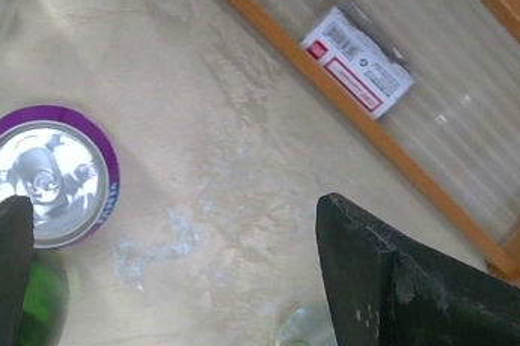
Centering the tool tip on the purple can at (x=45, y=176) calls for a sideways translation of 0.055 m to the left.
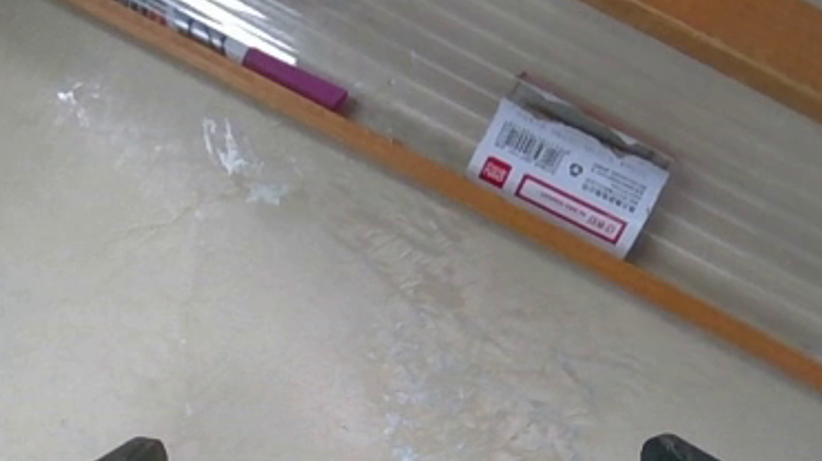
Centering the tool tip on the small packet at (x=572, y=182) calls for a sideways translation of 0.063 m to the right.
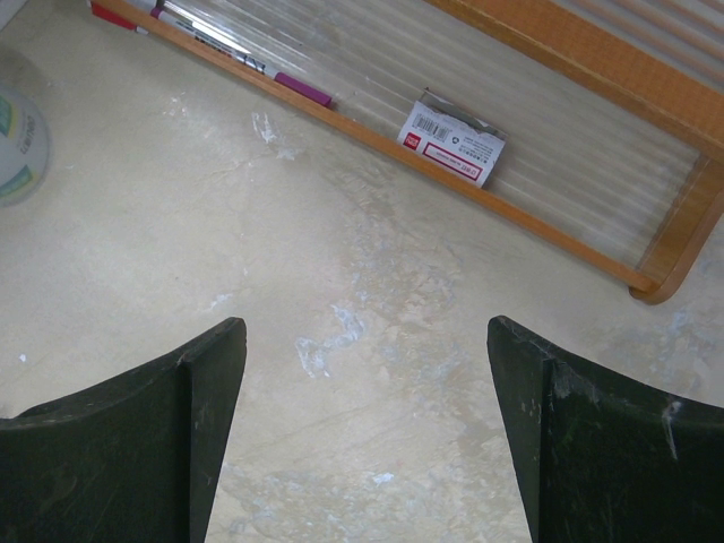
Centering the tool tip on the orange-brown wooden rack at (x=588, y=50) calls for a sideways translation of 0.086 m to the right.
